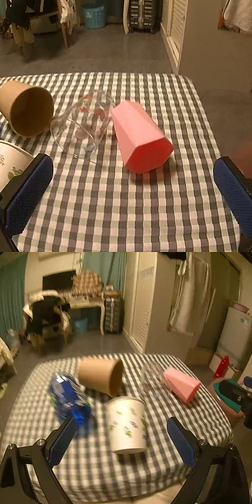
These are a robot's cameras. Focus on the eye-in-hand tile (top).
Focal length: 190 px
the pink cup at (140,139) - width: 2 inches
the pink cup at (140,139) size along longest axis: 4 inches
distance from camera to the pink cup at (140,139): 9 inches
